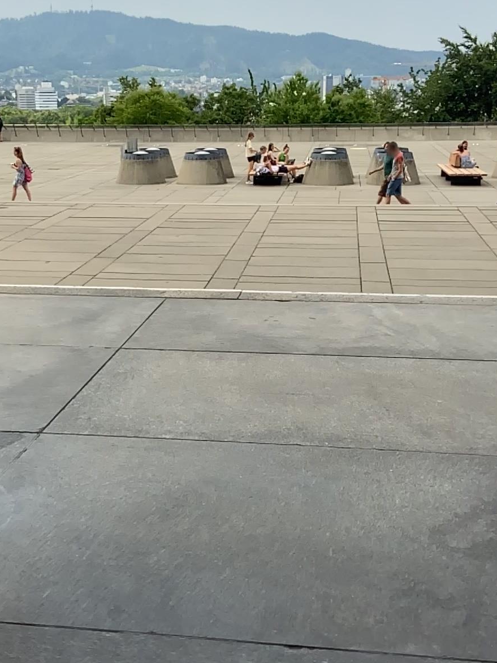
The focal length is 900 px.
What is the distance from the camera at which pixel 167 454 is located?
3613mm

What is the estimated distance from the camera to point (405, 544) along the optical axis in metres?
2.89

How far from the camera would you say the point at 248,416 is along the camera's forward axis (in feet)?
13.3

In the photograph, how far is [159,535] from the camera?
2.94m

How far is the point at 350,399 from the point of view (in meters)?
4.26

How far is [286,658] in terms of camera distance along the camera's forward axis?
90.9 inches

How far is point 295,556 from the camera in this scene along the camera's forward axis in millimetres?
2809
